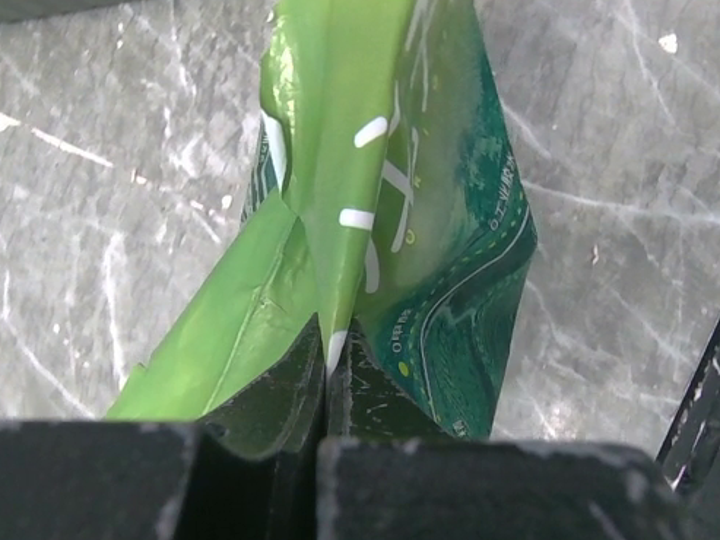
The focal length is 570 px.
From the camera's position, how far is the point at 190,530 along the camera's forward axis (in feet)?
0.122

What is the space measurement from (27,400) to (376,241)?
30.0 centimetres

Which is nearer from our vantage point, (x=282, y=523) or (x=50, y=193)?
(x=282, y=523)

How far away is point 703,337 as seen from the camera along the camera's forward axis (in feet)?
0.887

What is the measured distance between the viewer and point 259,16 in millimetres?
324

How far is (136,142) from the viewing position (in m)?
0.334

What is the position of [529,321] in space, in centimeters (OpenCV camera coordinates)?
(8.5, 2.6, 28.6)

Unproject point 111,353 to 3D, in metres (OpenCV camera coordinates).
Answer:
(-0.143, 0.048, 0.329)

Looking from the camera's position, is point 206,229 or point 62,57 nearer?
point 206,229

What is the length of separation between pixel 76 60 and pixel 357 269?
314 millimetres

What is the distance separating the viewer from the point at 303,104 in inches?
4.86

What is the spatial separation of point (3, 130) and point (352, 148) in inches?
12.95

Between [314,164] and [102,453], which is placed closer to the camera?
[102,453]

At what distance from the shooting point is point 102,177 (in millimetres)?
337

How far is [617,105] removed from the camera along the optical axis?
11.18 inches

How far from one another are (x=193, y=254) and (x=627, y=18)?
0.261m

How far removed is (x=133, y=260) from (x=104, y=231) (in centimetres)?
2.6

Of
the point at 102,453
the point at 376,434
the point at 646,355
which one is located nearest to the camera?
the point at 102,453

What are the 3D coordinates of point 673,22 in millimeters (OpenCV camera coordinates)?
(157, -124, 281)

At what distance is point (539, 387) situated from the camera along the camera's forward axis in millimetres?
283

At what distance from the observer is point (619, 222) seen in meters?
0.281

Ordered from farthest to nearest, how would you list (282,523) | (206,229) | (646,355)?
(206,229), (646,355), (282,523)

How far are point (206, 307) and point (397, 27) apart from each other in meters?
0.094
